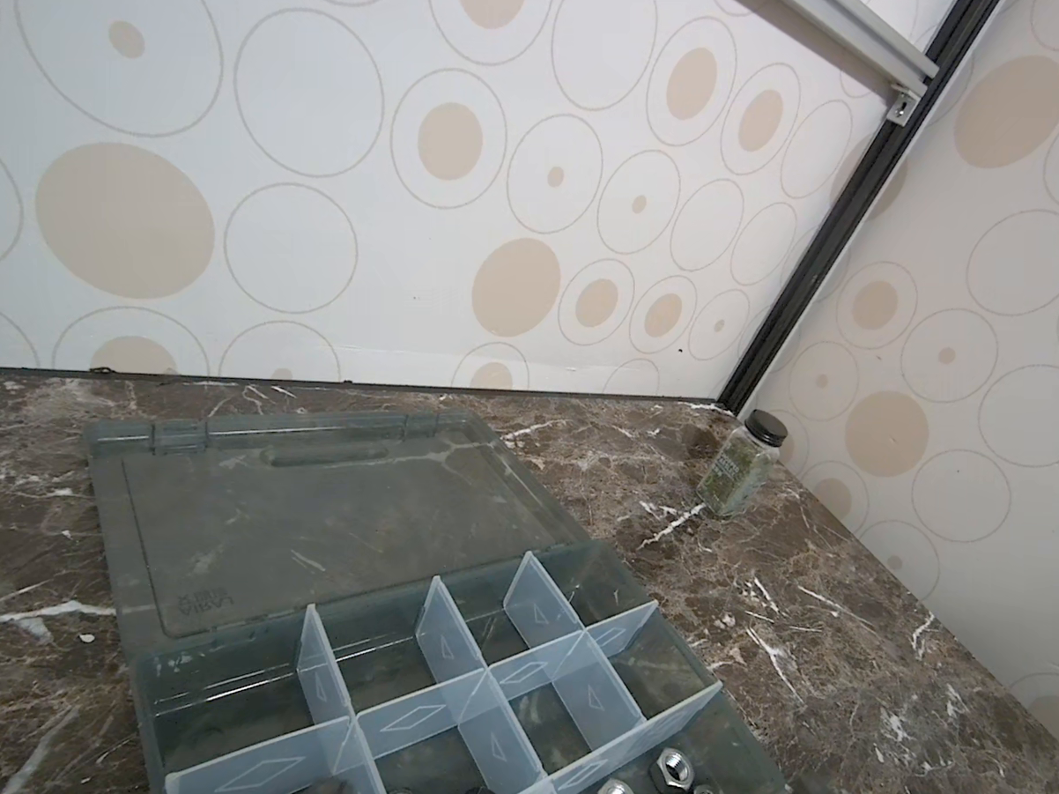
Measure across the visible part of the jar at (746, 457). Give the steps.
Actual size ≈ 11.4 cm
Edge pixels: (713, 512), (773, 415)
Apparent size = √((773 − 713)² + (512 − 415)²) = 114 px
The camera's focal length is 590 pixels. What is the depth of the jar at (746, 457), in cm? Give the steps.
Distance = focal length × actual size / apparent size = 590 × 11.4 / 114 = 59.0 cm
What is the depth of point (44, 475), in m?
0.366
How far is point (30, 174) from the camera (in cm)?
38.8
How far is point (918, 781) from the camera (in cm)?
46.7
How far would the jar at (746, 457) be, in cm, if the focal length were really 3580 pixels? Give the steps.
Distance = focal length × actual size / apparent size = 3580 × 11.4 / 114 = 358.0 cm
